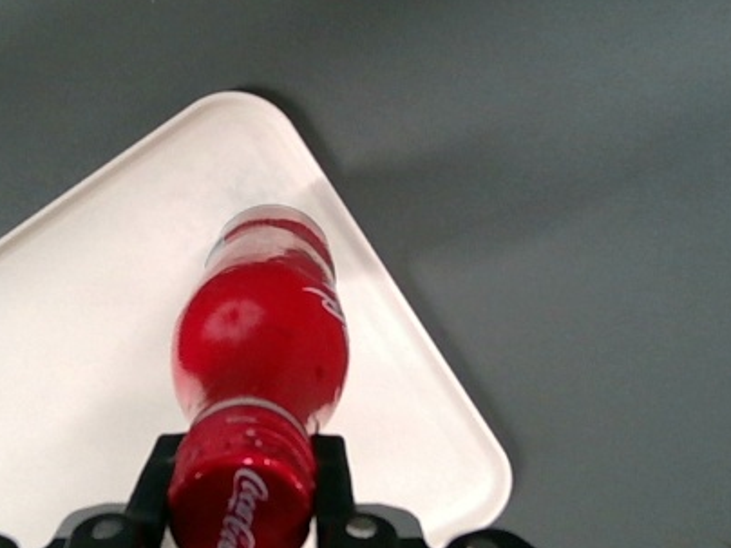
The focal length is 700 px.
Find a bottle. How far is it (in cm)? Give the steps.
Location: (259, 342)
Edges: (177, 389), (339, 393)
Size in pixels = sqrt((339 - 177)^2 + (393 - 389)^2) = 162 px
True size ≈ 4.2 cm
Depth = focal length * true size / size in pixels = 700 * 4.2 / 162 = 18.1 cm
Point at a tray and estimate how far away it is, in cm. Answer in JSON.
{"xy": [6, 406], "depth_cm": 38.1}
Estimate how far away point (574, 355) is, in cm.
35.2
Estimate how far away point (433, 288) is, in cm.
35.1
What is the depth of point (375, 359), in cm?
35.9
